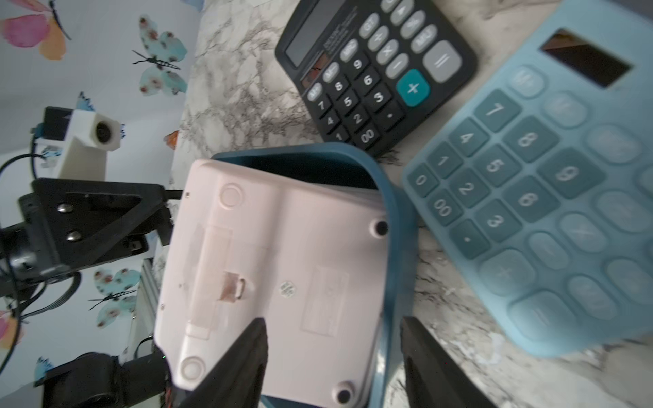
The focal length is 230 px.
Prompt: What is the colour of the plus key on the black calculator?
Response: Teal

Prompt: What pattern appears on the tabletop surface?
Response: The tabletop has a marbled pattern with veins.

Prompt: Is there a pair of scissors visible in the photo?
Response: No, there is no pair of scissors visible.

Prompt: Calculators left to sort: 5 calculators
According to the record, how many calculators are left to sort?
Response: There are 5 calculators left to sort.

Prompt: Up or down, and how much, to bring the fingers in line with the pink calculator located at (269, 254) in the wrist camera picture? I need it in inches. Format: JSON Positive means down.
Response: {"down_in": -0.4}

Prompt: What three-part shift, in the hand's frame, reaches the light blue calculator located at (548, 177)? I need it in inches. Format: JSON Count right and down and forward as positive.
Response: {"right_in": 4.0, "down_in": -2.0, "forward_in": 1.5}

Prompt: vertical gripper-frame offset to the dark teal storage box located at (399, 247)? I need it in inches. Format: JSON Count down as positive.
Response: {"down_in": -1.0}

